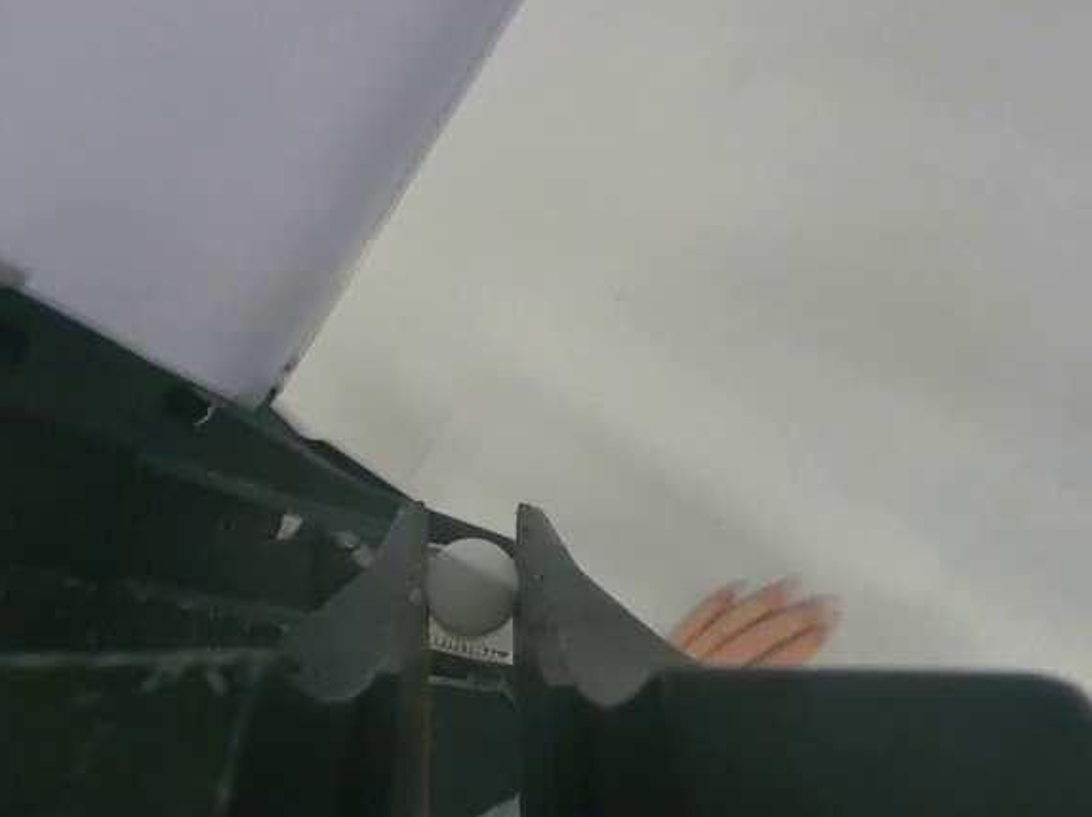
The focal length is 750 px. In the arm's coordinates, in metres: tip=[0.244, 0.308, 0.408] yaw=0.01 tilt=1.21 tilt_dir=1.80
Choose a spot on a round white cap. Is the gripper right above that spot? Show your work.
Round white cap: at (473, 579)
Going straight down, the gripper lands at: (787, 602)
Gap right in the picture ≈ 0.014 m (measured parallel to the ground, though from here the point appears left of the landing spot)
Gap up in the picture ≈ -0.014 m (measured parallel to the ground, though from here the point appears above the landing spot)
Picture right, in the arm's axes = (cos(yaw), sin(yaw)) = (cos(0.01), sin(0.01)) = (1.000, 0.010)
Picture up, in the arm's axes = (-sin(yaw), cos(yaw)) = (-0.010, 1.000)
Move = gap right · picture right + gap up · picture up = 0.014 · (1.000, 0.010) + (-0.014) · (-0.010, 1.000) = (0.014, -0.014) m
New position = tip + move = (0.244, 0.308) + (0.014, -0.014) = (0.258, 0.294) m
Length of the move = √(0.014² + (-0.014)²) = 0.01980 m
Lined up (within 0.02 m)? 0.01980 < 0.02, so yes
